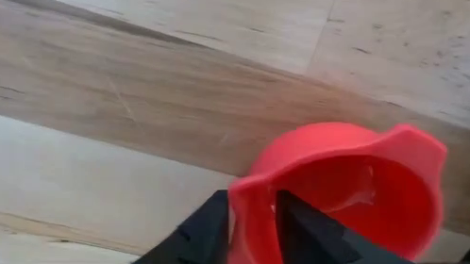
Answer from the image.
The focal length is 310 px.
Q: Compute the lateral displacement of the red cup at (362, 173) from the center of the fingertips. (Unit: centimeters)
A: right: 4.2 centimeters
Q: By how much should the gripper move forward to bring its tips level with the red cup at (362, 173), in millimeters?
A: 12 millimeters
